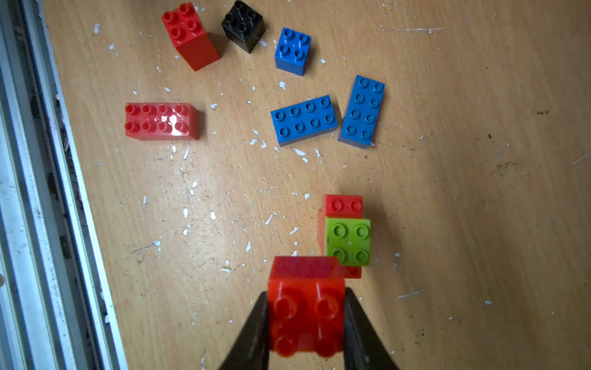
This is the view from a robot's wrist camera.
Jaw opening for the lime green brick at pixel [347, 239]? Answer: The estimated width of the lime green brick at pixel [347, 239] is 3.2 cm.
